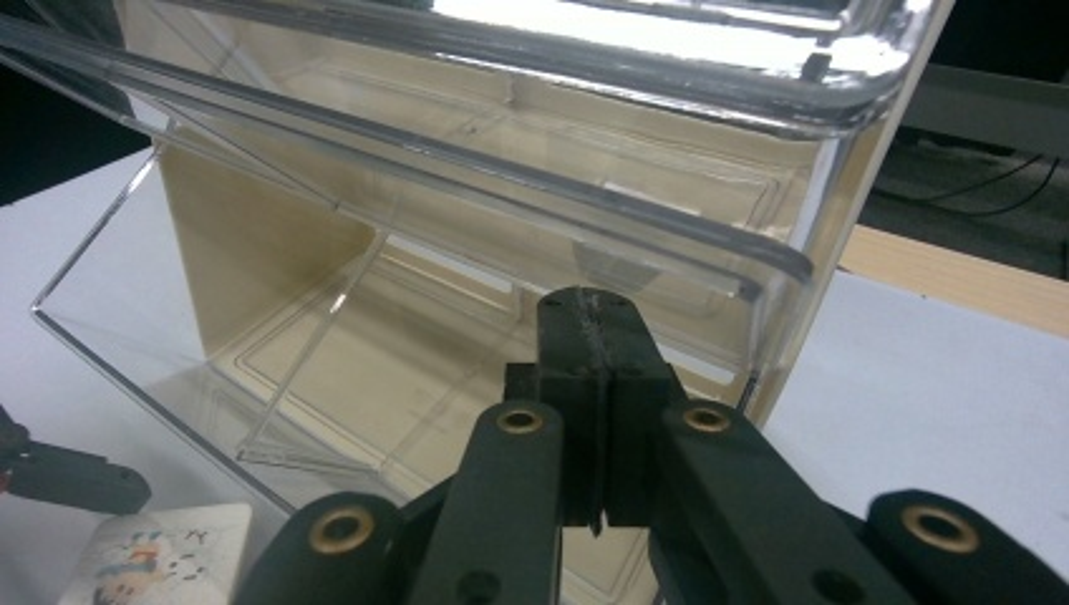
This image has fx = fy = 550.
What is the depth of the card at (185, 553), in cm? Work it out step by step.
Actual span ≈ 6.0 cm
Opposite edges: (84, 553), (243, 553)
Span in the image = 243 - 84 = 159 px
Depth = focal length × actual span / span in the image = 550 × 6.0 / 159 = 20.8 cm
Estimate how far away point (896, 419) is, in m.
0.27
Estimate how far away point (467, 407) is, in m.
0.27
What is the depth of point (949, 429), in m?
0.26
